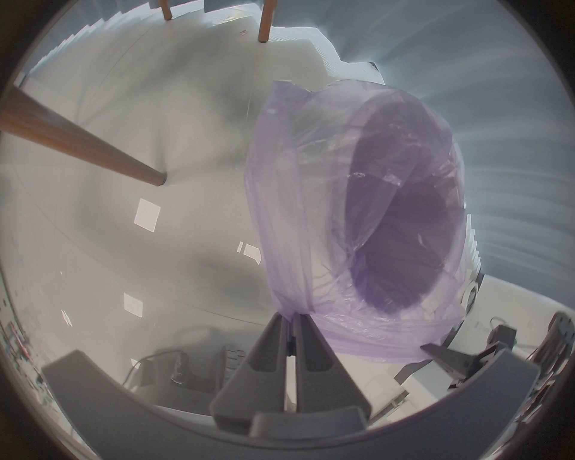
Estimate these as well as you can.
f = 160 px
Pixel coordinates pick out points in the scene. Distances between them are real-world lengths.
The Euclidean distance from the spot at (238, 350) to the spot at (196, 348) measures 11.5 cm.
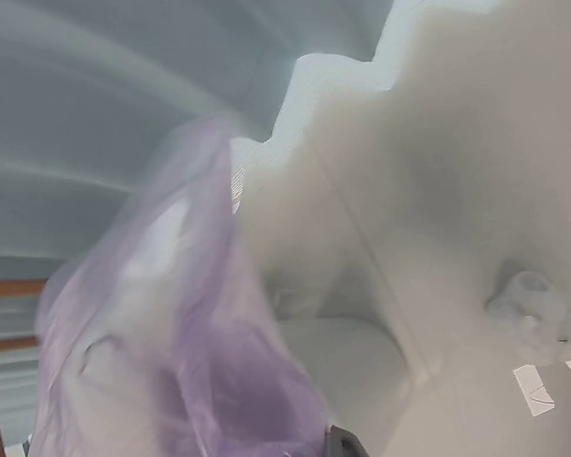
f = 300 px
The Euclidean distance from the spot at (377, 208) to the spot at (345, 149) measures 10.5 cm.
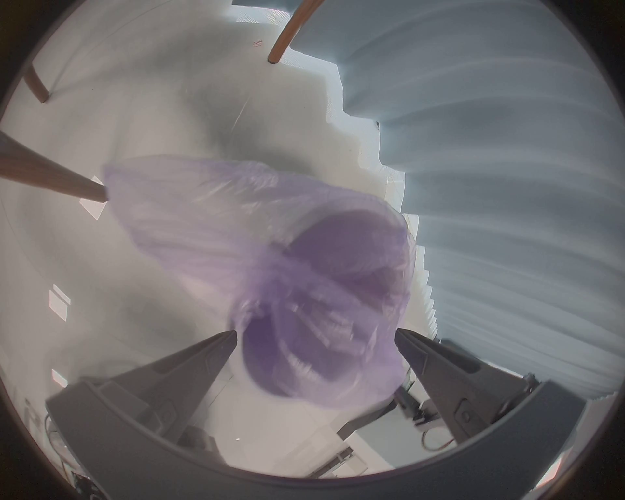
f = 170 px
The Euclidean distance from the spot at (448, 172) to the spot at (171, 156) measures 65.5 cm.
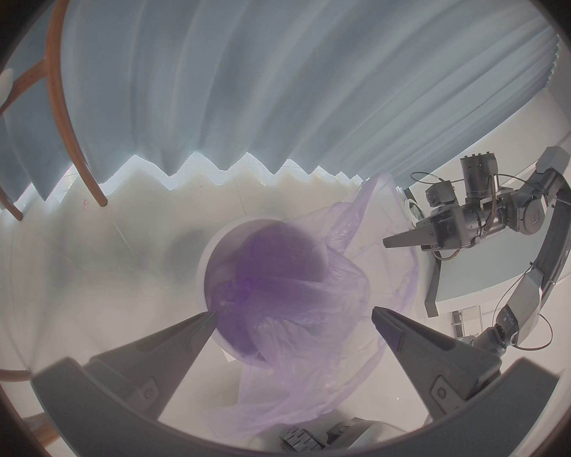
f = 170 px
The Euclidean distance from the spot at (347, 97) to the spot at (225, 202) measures 55.0 cm.
